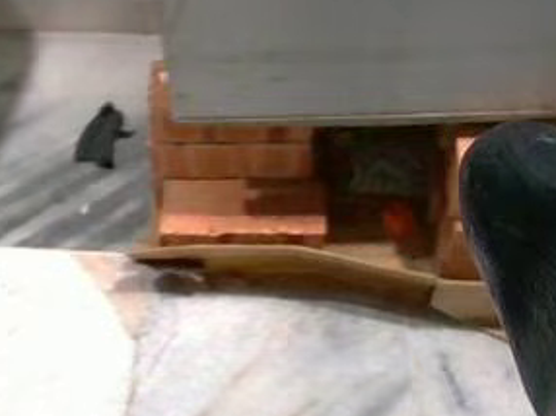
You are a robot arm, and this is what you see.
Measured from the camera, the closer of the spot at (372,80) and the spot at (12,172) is the spot at (372,80).
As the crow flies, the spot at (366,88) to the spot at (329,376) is 319 mm.
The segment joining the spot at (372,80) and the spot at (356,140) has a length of 279 mm.
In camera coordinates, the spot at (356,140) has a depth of 1112 mm.
